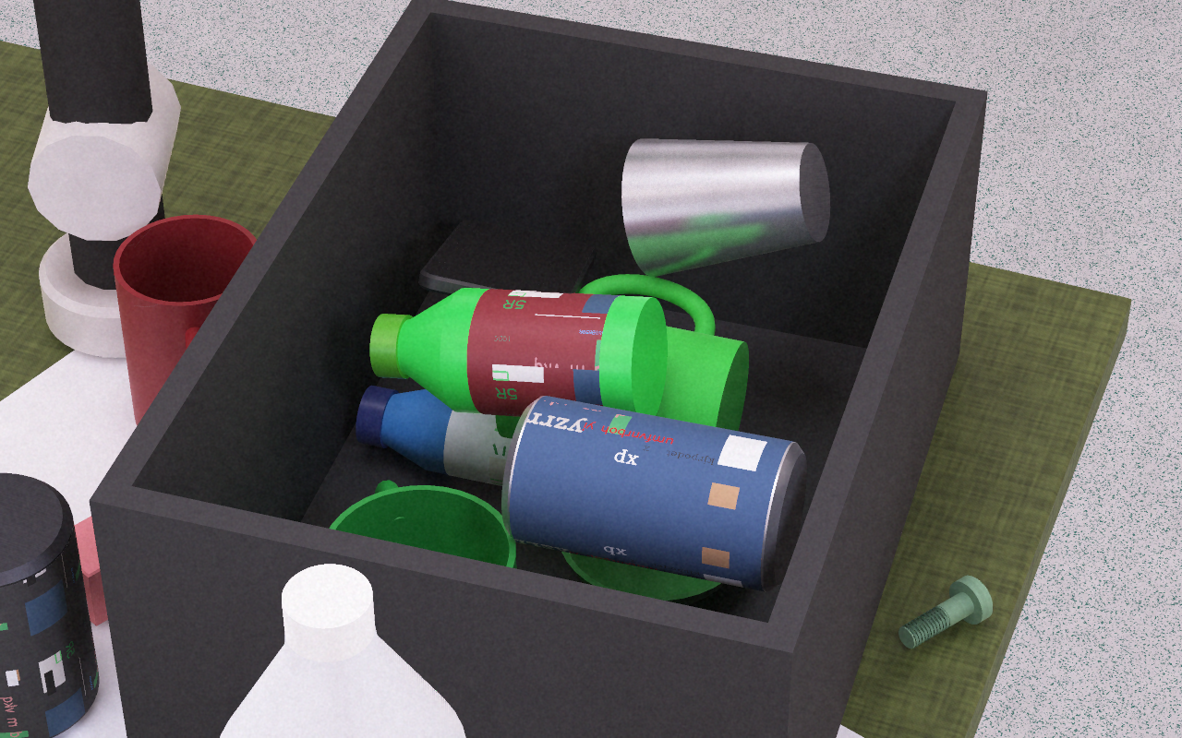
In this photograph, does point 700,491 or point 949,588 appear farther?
point 949,588

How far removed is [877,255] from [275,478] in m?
0.34

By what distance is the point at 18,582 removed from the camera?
48.39 inches

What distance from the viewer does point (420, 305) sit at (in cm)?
153.4

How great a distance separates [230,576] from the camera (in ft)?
3.86

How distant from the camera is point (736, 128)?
144.1 centimetres

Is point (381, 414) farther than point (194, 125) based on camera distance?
No

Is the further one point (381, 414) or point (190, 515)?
point (381, 414)

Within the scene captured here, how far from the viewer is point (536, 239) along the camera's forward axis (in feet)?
4.81

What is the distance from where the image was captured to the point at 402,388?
4.864 ft

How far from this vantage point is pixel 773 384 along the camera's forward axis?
1485 mm

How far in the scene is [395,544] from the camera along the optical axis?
1153mm

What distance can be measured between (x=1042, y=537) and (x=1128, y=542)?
36.18 inches

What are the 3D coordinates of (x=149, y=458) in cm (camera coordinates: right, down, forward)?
(-18.6, 3.8, 119.4)

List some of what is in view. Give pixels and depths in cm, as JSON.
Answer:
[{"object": "bolt", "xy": [950, 612], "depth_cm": 134.0}, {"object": "phone", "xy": [506, 261], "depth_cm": 140.0}]

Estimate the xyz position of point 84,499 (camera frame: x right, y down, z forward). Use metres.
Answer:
(-0.255, 0.066, 1.423)

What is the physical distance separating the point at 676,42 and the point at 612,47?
32 millimetres

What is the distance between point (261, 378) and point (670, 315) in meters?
0.29
